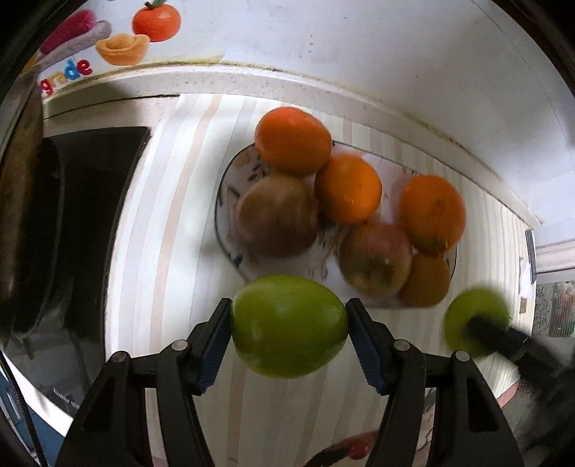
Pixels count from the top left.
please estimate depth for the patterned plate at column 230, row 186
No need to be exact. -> Its depth is about 7 inches.
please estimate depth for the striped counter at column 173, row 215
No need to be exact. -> Its depth is about 7 inches.
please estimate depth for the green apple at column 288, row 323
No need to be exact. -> Its depth is about 3 inches.
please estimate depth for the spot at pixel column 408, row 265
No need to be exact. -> Its depth is about 6 inches.
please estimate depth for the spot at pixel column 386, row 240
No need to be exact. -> Its depth is about 6 inches.
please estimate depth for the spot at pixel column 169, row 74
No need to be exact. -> Its depth is about 7 inches.
